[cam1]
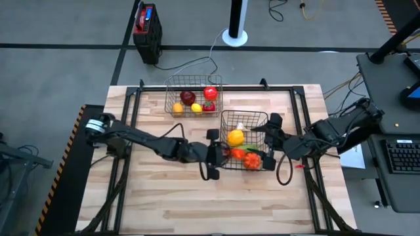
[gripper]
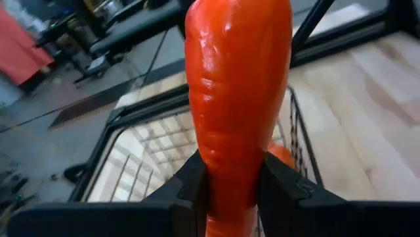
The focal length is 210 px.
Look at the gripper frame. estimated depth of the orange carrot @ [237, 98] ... 0.07 metres
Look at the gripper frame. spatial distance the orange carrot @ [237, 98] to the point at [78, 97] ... 4.24 metres
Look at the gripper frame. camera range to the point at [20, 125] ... 3.92 metres
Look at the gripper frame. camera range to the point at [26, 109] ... 4.42 metres
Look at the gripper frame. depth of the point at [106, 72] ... 3.87 metres
